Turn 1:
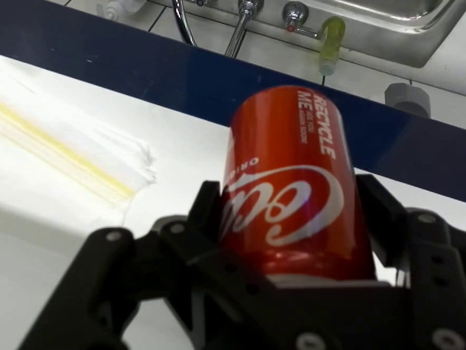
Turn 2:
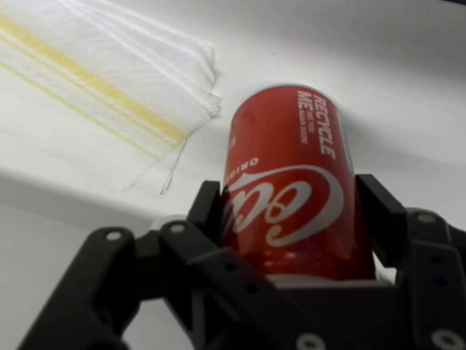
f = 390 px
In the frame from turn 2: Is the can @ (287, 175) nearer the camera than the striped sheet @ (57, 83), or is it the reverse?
the can
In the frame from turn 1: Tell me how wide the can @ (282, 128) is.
about 52 mm
